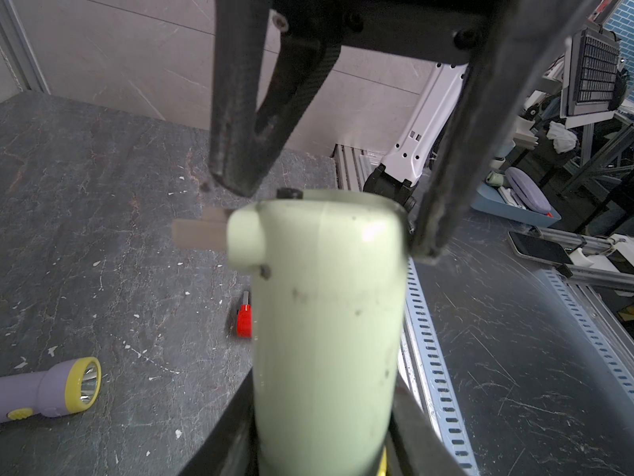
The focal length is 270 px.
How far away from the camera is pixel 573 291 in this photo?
577 millimetres

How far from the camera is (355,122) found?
71.5 cm

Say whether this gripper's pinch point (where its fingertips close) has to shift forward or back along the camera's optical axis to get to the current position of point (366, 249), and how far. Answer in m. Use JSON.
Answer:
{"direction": "back", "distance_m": 0.043}

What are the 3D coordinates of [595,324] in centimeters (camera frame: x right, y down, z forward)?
(56.0, 16.2, 52.7)

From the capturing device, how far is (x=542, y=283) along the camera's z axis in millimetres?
571

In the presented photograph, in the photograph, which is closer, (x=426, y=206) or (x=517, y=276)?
(x=426, y=206)

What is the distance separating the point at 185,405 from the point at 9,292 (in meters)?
0.258

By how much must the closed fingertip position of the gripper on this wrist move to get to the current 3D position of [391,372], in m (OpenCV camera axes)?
(0.016, -0.016, -0.030)

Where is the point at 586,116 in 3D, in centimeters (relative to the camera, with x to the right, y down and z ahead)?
(60.4, -25.5, 57.0)

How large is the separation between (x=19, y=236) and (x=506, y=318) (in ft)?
2.582

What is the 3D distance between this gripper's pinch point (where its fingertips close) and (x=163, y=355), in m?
0.313

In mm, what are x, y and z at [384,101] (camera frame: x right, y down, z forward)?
(177, -332, 674)

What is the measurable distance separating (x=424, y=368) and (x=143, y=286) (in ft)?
1.368

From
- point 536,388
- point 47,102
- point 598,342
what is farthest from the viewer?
point 47,102

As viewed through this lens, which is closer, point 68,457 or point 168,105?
point 68,457

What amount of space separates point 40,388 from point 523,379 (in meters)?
0.604

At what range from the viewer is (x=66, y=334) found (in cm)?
32.5

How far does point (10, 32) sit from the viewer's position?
548 mm

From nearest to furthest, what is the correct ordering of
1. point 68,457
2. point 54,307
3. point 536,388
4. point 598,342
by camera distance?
point 68,457 < point 54,307 < point 536,388 < point 598,342

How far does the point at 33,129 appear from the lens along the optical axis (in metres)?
0.525

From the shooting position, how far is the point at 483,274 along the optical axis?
54.9 cm

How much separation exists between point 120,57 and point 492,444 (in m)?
0.963

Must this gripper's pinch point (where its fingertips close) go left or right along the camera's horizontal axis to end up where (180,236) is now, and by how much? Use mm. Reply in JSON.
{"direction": "left", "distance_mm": 35}

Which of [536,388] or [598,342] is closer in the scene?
[536,388]

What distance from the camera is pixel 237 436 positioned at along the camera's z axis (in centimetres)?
7.1

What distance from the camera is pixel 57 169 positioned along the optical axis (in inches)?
18.71

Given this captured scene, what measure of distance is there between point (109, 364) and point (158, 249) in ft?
0.521
